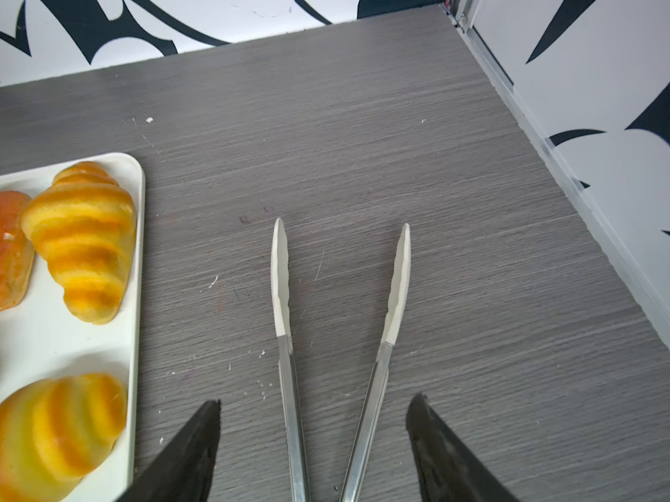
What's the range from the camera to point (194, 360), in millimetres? I'd estimate 211 mm.
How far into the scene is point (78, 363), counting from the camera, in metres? Maybe 0.206 m.
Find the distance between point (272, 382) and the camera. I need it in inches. It's 8.1 in away.
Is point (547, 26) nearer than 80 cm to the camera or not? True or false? true
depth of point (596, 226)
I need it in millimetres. The camera is 325 mm from point (596, 226).
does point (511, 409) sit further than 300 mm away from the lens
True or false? false
